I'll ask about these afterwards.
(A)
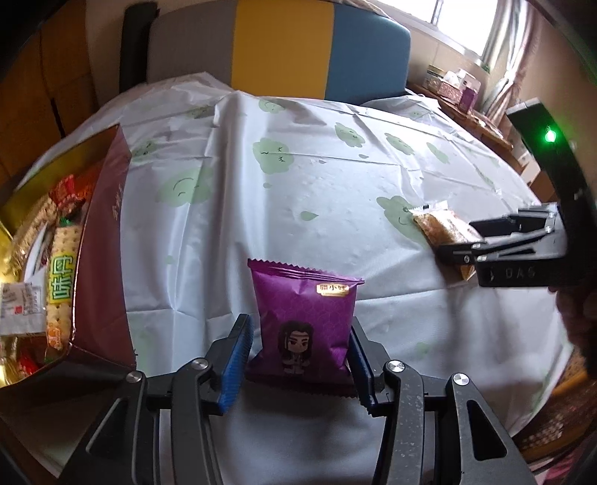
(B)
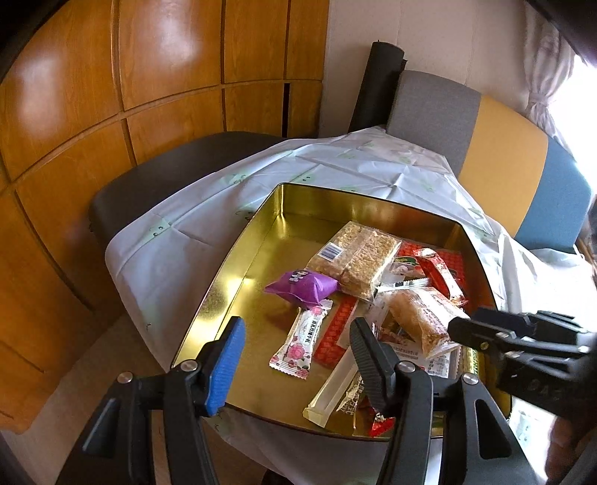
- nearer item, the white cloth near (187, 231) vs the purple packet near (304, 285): the purple packet
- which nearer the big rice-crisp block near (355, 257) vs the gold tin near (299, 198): the big rice-crisp block
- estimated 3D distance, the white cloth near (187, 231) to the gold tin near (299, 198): 6.5in
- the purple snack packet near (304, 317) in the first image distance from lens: 3.6in
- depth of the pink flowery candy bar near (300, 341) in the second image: 7.3in
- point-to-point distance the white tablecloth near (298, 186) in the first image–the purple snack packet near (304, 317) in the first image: 5.2in
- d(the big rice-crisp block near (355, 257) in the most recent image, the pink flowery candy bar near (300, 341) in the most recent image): 4.3in
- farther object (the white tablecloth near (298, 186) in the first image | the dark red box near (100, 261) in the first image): the white tablecloth
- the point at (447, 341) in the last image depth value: 5.3in
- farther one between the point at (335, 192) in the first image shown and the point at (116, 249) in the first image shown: the point at (335, 192) in the first image shown
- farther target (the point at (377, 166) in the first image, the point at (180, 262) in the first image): the point at (377, 166) in the first image
